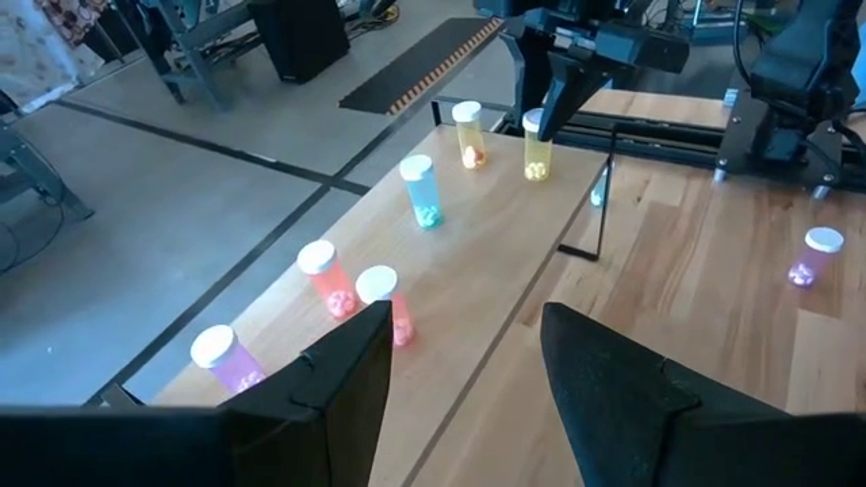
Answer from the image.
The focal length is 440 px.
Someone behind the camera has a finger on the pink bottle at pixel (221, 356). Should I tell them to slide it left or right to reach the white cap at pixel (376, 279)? right
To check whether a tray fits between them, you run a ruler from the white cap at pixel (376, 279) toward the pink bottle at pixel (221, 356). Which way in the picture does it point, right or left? left
